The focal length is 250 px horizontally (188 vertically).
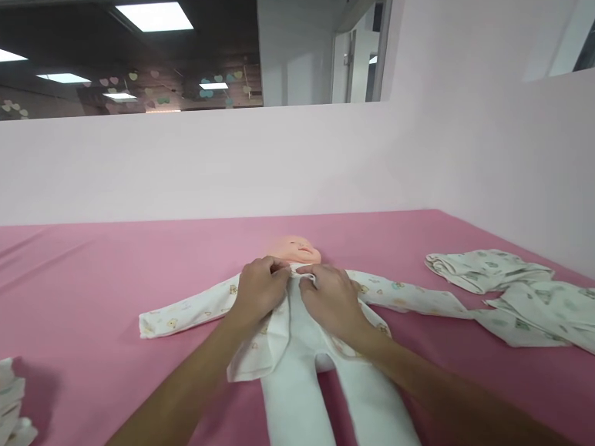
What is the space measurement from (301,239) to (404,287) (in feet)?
0.68

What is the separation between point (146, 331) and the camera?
37.3 centimetres

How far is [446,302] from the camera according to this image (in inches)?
19.06

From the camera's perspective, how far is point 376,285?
450 millimetres

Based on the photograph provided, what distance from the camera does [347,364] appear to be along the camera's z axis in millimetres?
310

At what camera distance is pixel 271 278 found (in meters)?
0.36

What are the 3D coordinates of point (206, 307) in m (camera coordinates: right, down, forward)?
(-0.151, 0.181, 0.401)

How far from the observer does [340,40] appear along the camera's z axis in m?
1.58

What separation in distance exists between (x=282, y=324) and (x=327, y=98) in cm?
215.5

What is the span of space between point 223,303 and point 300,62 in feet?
7.15

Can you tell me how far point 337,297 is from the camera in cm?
31.8

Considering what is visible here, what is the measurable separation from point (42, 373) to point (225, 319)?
0.30m

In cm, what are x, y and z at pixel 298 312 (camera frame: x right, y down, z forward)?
(-0.3, 15.9, 35.7)

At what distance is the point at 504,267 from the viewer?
57.5 centimetres

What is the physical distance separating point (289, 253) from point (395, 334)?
0.22 m

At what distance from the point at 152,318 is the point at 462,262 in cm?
62.0

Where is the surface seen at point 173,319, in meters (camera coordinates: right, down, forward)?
(-0.200, 0.203, 0.387)

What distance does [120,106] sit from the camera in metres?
1.79
